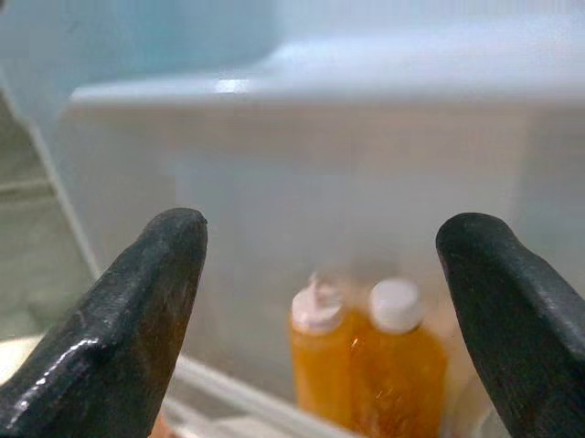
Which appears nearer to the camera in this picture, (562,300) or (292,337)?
(562,300)

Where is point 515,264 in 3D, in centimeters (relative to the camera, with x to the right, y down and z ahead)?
(4.4, 1.0, 7.1)

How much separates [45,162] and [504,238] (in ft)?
0.860

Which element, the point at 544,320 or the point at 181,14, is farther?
the point at 181,14

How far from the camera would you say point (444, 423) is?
234 millimetres

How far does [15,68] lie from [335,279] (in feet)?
0.753

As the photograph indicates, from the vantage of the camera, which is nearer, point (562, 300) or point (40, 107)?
point (562, 300)

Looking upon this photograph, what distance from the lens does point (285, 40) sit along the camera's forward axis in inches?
7.57

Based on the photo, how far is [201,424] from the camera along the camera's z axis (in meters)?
0.321

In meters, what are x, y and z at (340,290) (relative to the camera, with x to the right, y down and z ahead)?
(0.034, 0.051, 0.248)

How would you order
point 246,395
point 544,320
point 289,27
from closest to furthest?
point 544,320, point 289,27, point 246,395

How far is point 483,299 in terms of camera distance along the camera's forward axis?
79 mm

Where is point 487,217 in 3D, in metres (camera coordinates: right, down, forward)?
(0.047, 0.001, 0.087)

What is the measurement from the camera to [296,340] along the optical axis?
0.816ft

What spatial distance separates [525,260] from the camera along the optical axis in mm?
71

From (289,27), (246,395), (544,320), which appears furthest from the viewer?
(246,395)

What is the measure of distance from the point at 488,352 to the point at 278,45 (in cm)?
17.4

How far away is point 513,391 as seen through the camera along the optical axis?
0.070 metres

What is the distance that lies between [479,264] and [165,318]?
0.066m

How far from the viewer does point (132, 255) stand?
0.238ft

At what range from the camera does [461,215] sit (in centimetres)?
9.1

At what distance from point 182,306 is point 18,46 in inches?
8.49

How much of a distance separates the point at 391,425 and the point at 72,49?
30.0 cm
